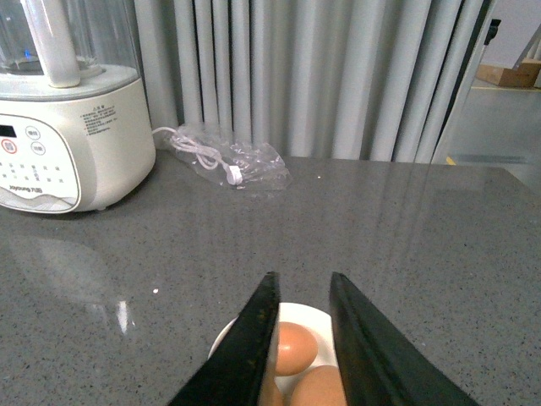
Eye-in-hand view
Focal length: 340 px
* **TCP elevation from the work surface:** 20.2 cm.
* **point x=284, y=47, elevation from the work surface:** 19.3 cm.
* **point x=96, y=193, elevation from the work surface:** 4.4 cm.
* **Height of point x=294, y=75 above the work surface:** 14.8 cm.
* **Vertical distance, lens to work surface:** 27.4 cm.
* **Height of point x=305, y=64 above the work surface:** 16.9 cm.
